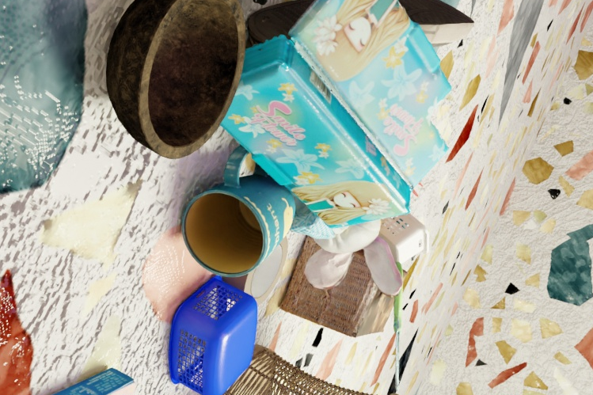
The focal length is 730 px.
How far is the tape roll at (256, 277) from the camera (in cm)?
82.0
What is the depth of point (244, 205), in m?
0.642
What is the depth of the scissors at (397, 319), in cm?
94.4
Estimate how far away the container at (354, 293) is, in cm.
104.0
